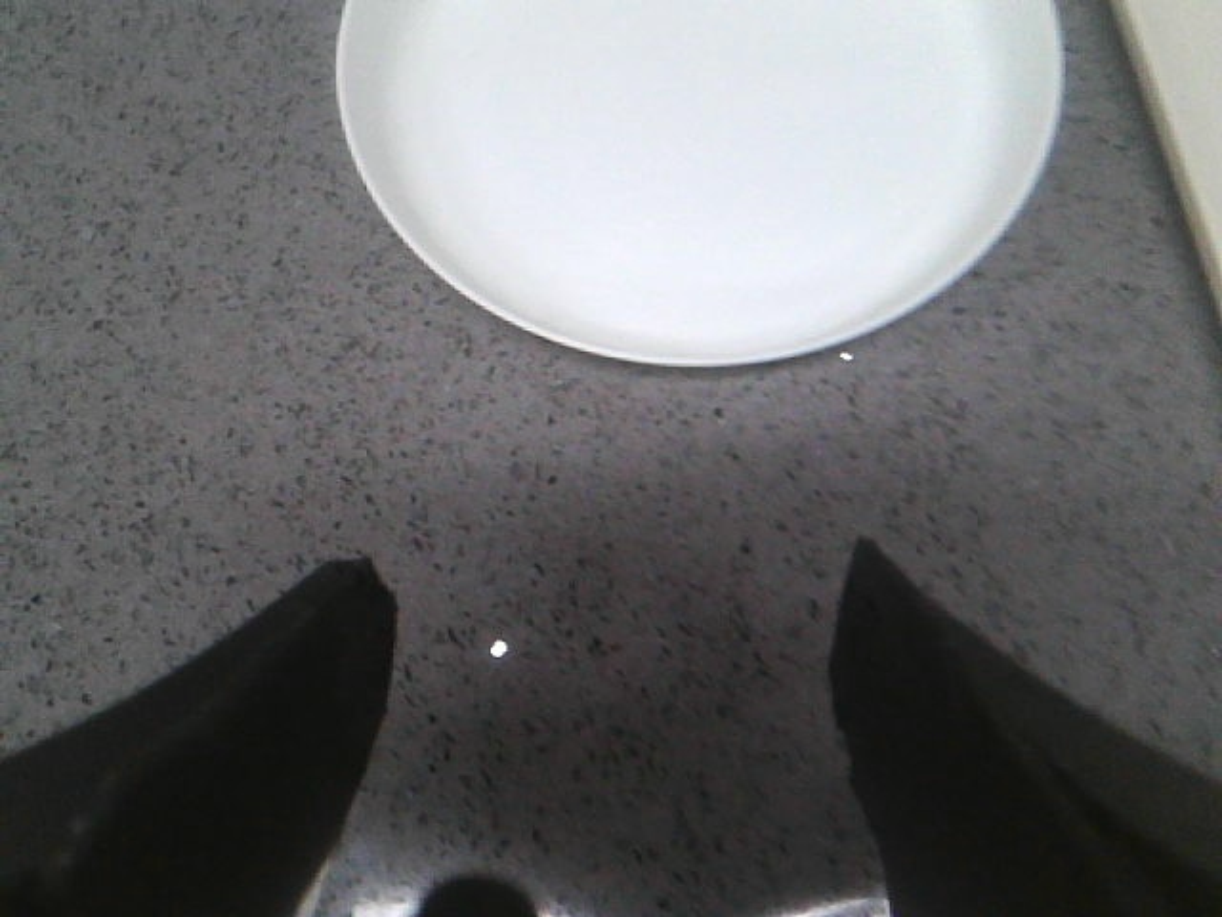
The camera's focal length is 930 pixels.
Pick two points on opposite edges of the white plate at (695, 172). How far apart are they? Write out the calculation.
Actual span: about 16.2 cm
Edges: (365, 183), (1033, 183)
Apparent span = 1033 - 365 = 668 px
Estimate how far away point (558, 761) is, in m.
0.20
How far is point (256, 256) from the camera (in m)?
0.25
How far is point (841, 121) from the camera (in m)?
0.26
